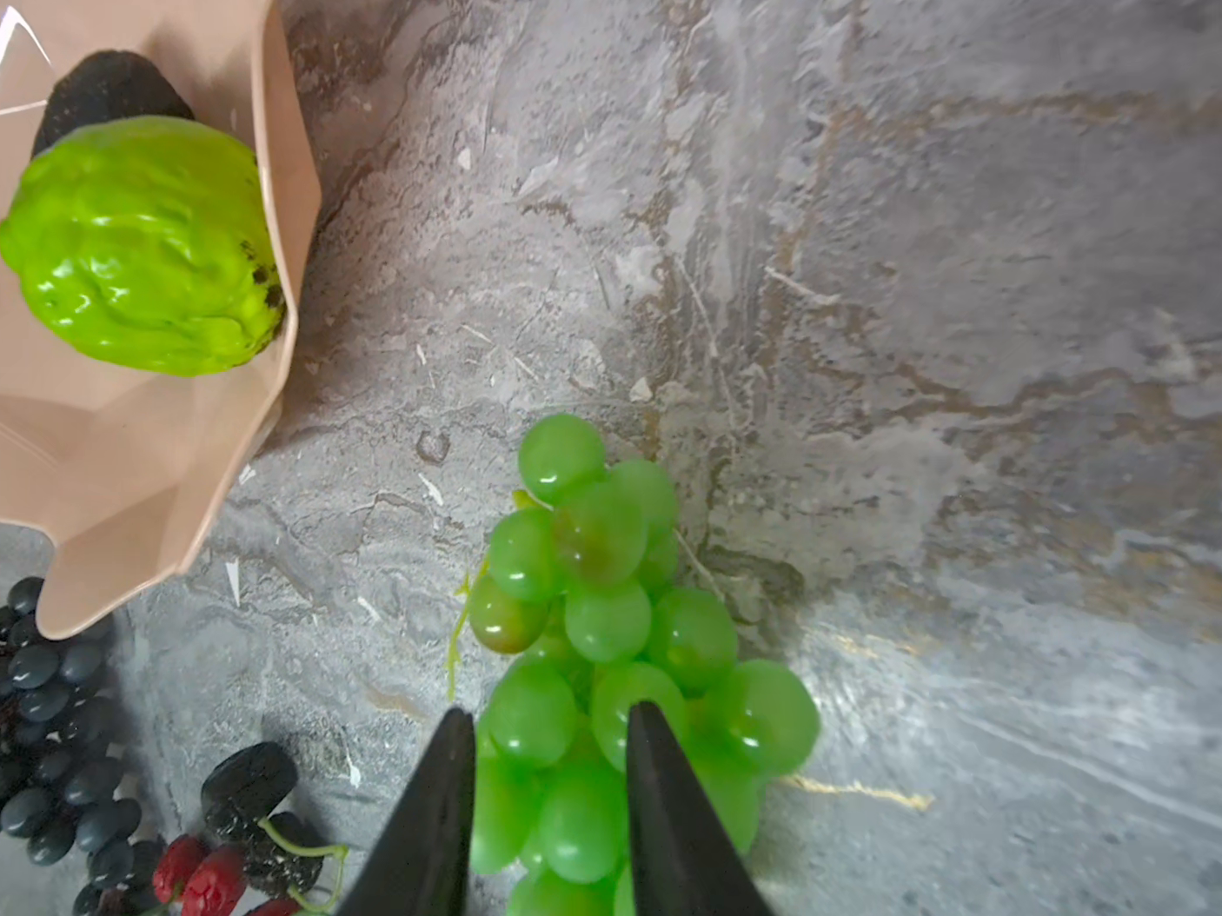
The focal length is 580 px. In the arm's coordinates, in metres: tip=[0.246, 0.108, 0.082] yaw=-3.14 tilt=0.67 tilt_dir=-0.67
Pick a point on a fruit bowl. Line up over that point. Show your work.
Fruit bowl: at (101, 453)
Where the gripper would land: (600, 672)
Gap right in the picture: about -0.230 m
Gap up in the picture: about 0.021 m
Picture right, in the arm's axes = (cos(yaw), sin(yaw)) = (cos(-3.14), sin(-3.14)) = (-1.000, -0.002)
Picture up, in the arm's axes = (-sin(yaw), cos(yaw)) = (0.002, -1.000)
Move = gap right * picture right + gap up * picture up = -0.230 * (-1.000, -0.002) + 0.021 * (0.002, -1.000) = (0.230, -0.021) m
Goal = tip + move = (0.246, 0.108) + (0.230, -0.021) = (0.476, 0.087) m
Length of the move = sqrt(0.230^2 + (-0.021)^2) = 0.231 m
Lined up before moving (within 0.02 m)? 0.231 >= 0.02, so no
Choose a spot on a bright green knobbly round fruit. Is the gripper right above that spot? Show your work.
Bright green knobbly round fruit: at (136, 243)
Where the gripper would land: (600, 672)
Gap right in the picture: about -0.127 m
Gap up in the picture: about 0.086 m
Picture right, in the arm's axes = (cos(yaw), sin(yaw)) = (cos(-3.14), sin(-3.14)) = (-1.000, -0.002)
Picture up, in the arm's axes = (-sin(yaw), cos(yaw)) = (0.002, -1.000)
Move = gap right * picture right + gap up * picture up = -0.127 * (-1.000, -0.002) + 0.086 * (0.002, -1.000) = (0.127, -0.086) m
Goal = tip + move = (0.246, 0.108) + (0.127, -0.086) = (0.373, 0.022) m
Length of the move = sqrt(0.127^2 + (-0.086)^2) = 0.153 m
Lined up (within 0.02 m)? 0.153 >= 0.02, so no
